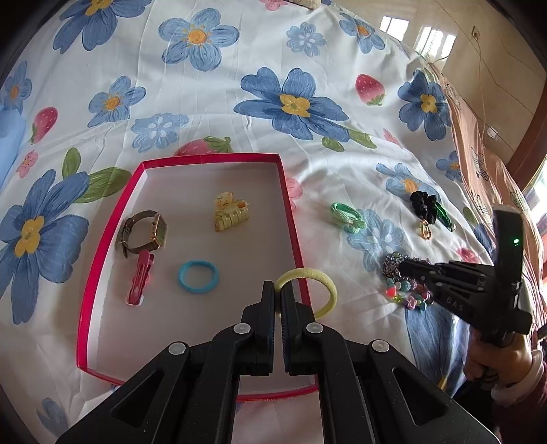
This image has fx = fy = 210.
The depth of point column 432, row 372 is 148 millimeters.
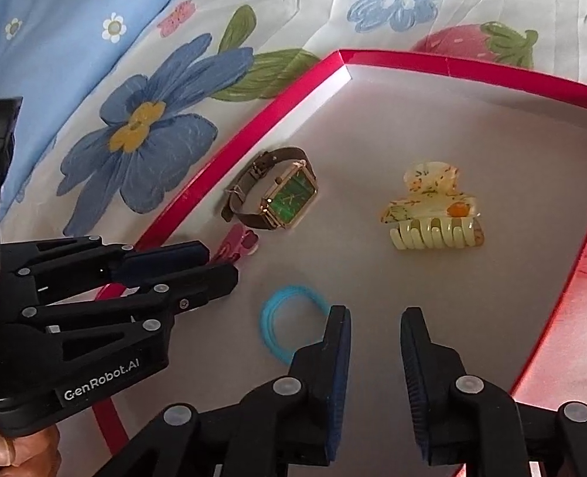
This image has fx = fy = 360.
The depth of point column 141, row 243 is 224 millimeters.
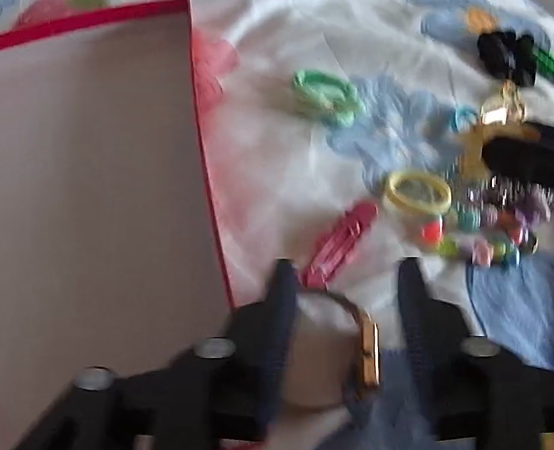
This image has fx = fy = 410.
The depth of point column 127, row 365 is 175 millimeters.
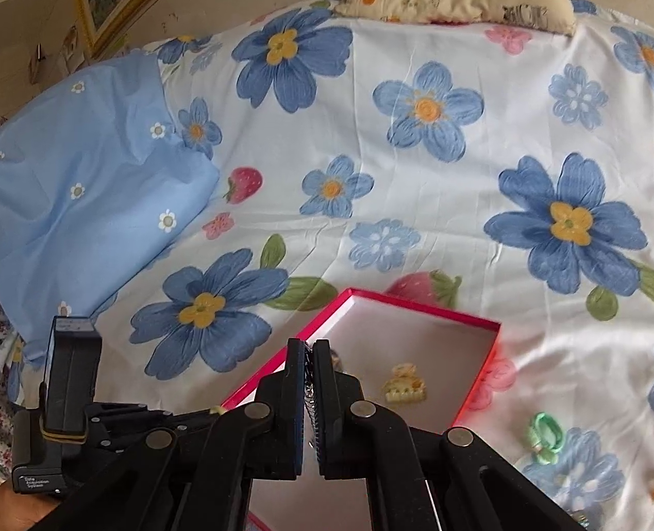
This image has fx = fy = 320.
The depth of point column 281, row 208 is 628 millimeters.
